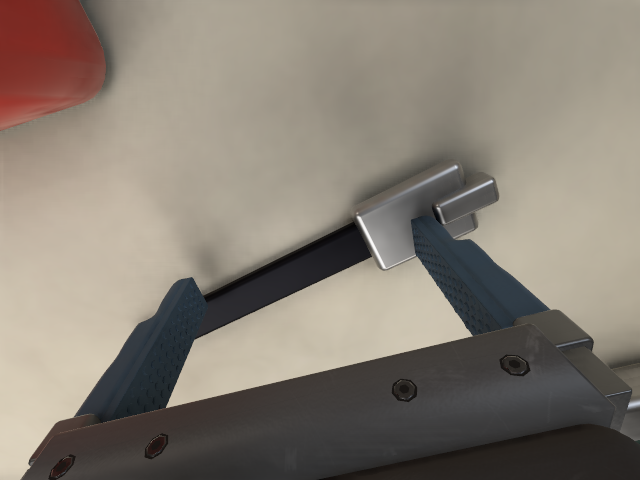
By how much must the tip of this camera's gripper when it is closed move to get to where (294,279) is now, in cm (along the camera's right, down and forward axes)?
(-0.6, 0.9, 1.0)

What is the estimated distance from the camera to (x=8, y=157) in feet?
0.44

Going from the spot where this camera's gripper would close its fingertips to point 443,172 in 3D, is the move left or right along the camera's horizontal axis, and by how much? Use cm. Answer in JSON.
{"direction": "right", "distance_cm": 6.4}

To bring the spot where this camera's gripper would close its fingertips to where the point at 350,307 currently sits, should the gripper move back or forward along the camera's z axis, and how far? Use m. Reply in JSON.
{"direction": "forward", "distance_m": 0.031}

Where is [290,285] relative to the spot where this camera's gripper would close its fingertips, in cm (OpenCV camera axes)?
(-0.8, 1.2, 1.1)

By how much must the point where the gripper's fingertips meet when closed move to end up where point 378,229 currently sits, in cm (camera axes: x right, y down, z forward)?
(3.6, -1.8, -0.6)

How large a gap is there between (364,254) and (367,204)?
29mm

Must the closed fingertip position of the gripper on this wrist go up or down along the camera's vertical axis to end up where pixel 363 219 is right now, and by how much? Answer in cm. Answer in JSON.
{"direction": "up", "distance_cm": 2.2}

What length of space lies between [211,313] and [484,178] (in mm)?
156

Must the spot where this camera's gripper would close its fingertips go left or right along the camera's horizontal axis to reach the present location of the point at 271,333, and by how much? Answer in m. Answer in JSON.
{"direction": "left", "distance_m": 0.022}

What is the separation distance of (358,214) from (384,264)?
32mm

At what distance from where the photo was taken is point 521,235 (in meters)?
0.17

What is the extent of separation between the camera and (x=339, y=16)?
0.12 m

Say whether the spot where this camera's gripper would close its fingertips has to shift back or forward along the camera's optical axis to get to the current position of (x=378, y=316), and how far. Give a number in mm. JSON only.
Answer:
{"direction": "forward", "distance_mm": 35}

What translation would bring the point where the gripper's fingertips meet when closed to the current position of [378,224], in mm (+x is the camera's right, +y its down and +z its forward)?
(36, -20, -8)

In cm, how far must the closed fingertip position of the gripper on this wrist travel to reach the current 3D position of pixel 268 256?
2.3

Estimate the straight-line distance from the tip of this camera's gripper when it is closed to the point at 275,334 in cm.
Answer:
6.3

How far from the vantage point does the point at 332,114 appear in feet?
0.44

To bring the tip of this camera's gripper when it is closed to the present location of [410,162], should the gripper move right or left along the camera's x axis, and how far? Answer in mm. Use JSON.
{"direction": "right", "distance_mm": 52}

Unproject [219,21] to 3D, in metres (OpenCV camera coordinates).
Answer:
(-0.039, -0.085, 0.118)
